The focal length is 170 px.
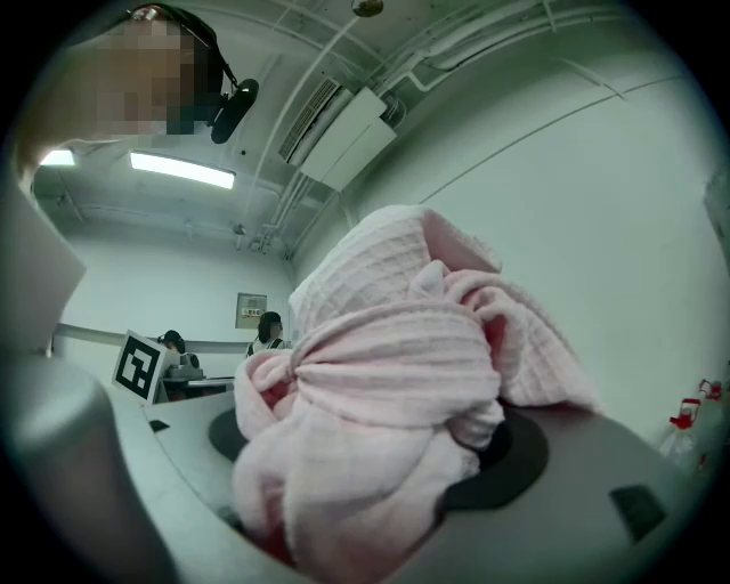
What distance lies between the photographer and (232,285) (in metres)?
2.283

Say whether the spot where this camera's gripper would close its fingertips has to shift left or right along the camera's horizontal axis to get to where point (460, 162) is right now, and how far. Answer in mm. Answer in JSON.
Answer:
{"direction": "right", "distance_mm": 680}

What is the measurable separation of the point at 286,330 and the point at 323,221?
1.829 m

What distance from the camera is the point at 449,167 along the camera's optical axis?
107.0 cm

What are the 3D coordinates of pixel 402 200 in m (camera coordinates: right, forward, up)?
(0.286, 1.391, 0.824)

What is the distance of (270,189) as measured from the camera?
190.0cm

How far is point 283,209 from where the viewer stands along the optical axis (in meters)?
2.114

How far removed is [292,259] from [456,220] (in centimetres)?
291.0

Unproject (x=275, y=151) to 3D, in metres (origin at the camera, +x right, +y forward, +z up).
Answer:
(-1.145, 1.583, 1.738)

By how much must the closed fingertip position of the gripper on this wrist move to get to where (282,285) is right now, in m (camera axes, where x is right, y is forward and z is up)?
(-1.530, 2.731, 0.194)

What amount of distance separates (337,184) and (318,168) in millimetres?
278

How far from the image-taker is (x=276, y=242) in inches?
106.04

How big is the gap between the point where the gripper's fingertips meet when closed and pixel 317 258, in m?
2.485

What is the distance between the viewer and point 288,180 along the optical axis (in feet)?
6.447

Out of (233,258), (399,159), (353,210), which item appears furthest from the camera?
(233,258)

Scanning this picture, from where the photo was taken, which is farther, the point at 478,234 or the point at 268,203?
the point at 268,203

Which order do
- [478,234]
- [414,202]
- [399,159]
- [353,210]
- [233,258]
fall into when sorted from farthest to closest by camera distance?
[233,258] > [353,210] > [399,159] > [414,202] > [478,234]

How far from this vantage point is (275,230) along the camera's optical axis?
245.3 cm

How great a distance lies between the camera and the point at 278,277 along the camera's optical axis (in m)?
2.841

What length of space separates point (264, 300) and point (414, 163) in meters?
2.801

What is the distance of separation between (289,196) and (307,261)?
103.1 centimetres

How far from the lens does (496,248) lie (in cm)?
83.2

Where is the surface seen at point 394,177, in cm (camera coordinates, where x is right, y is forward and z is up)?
(24.3, 150.4, 115.3)

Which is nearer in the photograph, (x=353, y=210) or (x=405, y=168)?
(x=405, y=168)

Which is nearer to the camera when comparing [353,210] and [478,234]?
[478,234]

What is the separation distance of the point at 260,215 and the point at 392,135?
7.112 ft
